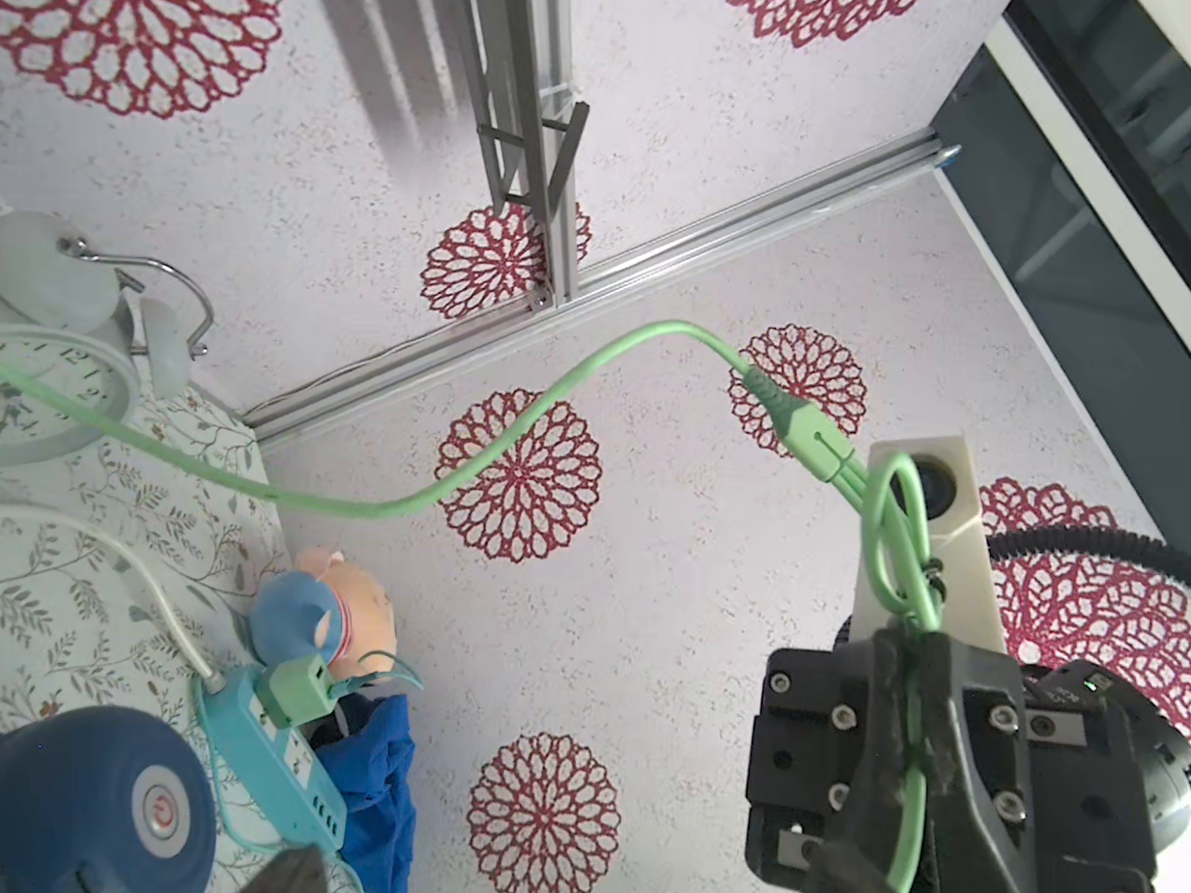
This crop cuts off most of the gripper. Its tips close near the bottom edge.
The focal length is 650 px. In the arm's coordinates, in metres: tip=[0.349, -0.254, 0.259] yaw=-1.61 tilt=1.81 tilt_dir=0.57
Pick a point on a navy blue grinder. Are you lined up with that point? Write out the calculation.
Navy blue grinder: pixel (39, 868)
Spot straight below the gripper: left of the picture
Error right in the picture ≈ -0.035 m (measured in the arm's xy plane; from this camera angle, the point appears right of the landing spot)
Error up in the picture ≈ 0.097 m
Picture right, in the arm's axes = (cos(yaw), sin(yaw)) = (cos(-1.61), sin(-1.61)) = (-0.039, -0.999)
Picture up, in the arm's axes = (-sin(yaw), cos(yaw)) = (0.999, -0.039)
Move = error right × picture right + error up × picture up = -0.035 × (-0.039, -0.999) + 0.097 × (0.999, -0.039) = (0.098, 0.031) m
New position = tip + move = (0.349, -0.254) + (0.098, 0.031) = (0.447, -0.223) m
Length of the move = √(0.098² + 0.031²) = 0.103 m
Lined up (within 0.02 m)? 0.103 ≥ 0.02, so no
